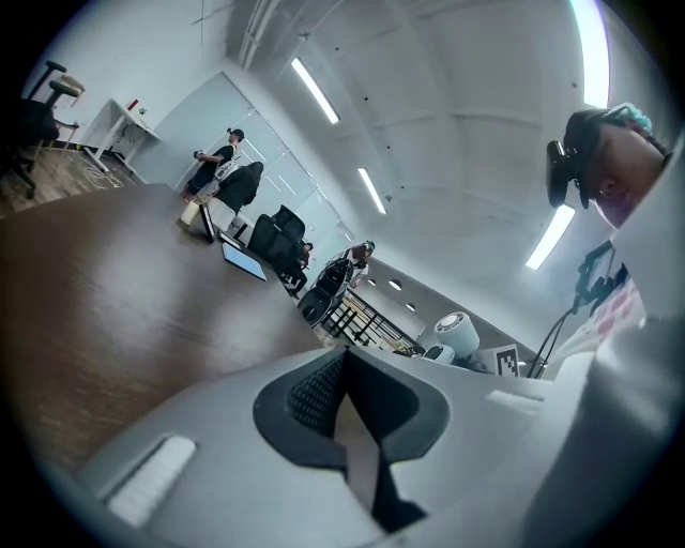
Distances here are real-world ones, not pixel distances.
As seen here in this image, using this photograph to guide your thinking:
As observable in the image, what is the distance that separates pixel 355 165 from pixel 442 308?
16.718 ft

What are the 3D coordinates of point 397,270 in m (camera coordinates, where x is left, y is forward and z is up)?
(-1.383, 4.090, -0.035)

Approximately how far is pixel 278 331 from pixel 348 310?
336.3 cm

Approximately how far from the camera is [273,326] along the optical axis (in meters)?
0.435

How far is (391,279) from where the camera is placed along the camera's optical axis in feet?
19.166

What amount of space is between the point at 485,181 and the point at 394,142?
6.222ft

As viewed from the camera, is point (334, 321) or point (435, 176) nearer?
point (435, 176)

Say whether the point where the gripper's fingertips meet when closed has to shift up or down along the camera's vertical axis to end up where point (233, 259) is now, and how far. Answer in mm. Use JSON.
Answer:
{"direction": "up", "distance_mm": 92}

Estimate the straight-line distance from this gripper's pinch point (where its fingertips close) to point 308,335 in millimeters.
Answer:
524

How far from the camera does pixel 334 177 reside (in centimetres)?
384.3

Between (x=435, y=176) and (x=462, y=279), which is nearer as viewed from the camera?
(x=435, y=176)

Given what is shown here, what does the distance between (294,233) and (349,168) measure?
3.656m

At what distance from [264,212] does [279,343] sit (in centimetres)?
347.6

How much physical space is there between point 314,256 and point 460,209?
3.808 metres

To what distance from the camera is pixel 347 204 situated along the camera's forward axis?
14.704 ft

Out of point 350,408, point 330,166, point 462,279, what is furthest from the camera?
point 330,166

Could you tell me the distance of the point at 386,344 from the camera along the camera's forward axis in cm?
247.6

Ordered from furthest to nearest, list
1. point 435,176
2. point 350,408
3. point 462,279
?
point 462,279, point 435,176, point 350,408

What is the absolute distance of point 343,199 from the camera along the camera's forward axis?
4.310 metres

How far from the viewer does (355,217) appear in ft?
15.983

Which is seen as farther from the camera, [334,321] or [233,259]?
[334,321]

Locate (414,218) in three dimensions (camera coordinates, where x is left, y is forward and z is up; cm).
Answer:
(-197.4, 422.9, 141.2)

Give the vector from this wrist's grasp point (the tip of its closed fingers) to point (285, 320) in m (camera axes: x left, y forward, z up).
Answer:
(0.217, 0.424, -0.129)

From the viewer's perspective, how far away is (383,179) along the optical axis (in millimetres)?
3747

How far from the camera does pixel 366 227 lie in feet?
17.435

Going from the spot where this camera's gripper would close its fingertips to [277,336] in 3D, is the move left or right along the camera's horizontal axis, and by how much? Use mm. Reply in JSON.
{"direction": "left", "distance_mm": 193}

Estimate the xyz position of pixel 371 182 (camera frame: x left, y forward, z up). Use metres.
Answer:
(-0.563, 3.071, 1.785)
